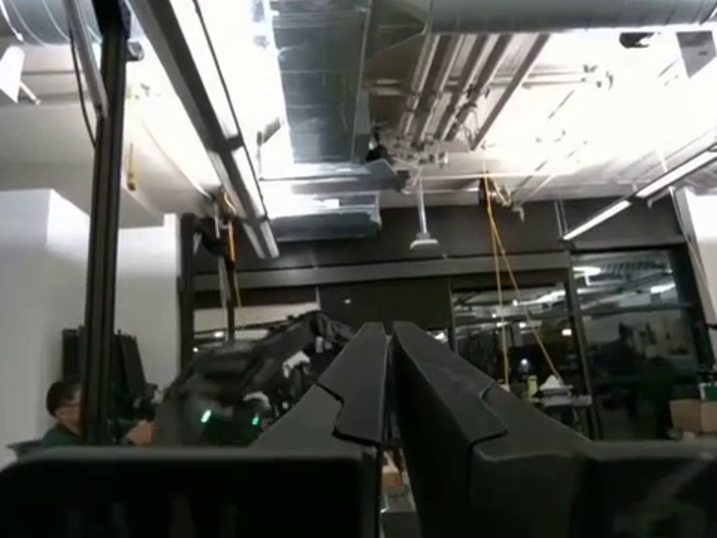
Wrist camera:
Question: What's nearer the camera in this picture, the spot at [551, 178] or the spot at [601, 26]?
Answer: the spot at [601, 26]

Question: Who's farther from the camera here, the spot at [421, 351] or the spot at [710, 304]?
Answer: the spot at [710, 304]

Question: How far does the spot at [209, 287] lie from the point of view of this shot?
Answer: 4.63 m

